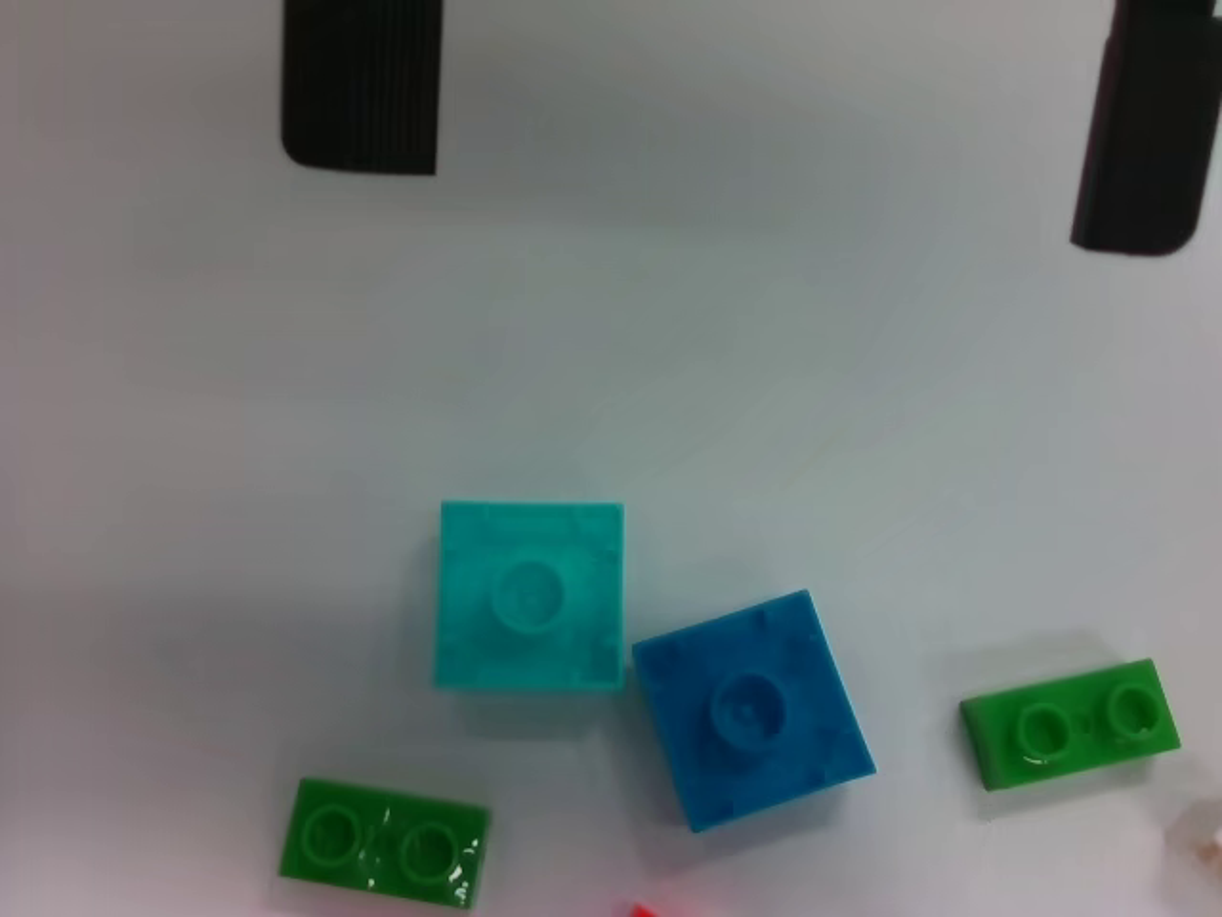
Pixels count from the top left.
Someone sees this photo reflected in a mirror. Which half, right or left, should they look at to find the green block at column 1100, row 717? left
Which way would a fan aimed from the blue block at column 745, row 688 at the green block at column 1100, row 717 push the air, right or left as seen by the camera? right
